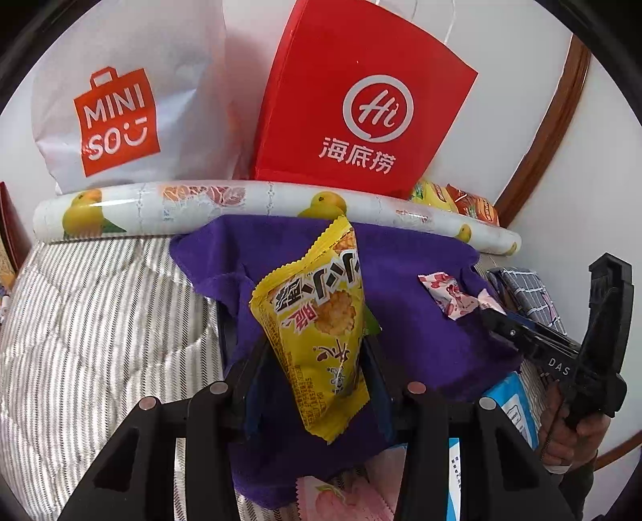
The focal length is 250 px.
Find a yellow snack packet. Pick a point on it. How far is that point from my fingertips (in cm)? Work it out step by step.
Where the fingertips would meet: at (315, 342), depth ≈ 13.1 cm
Yellow snack packet: at (308, 304), depth ≈ 9.2 cm
Forward = object depth - fingertip depth = 9.2 - 13.1 = -3.9 cm
Right of the fingertips ≈ -0.2 cm
Down from the fingertips ≈ -2.5 cm
Straight-line distance = √(forward² + right² + down²) = √((-3.9)² + (-0.2)² + (-2.5)²) = 4.6 cm
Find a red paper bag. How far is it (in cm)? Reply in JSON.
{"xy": [364, 98], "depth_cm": 20.2}
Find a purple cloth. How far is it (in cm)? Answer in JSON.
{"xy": [232, 252], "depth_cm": 20.2}
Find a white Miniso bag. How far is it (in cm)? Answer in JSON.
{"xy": [128, 131], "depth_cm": 13.9}
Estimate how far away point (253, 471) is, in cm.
9.1
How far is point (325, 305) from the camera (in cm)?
9.3
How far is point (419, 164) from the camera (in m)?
0.285
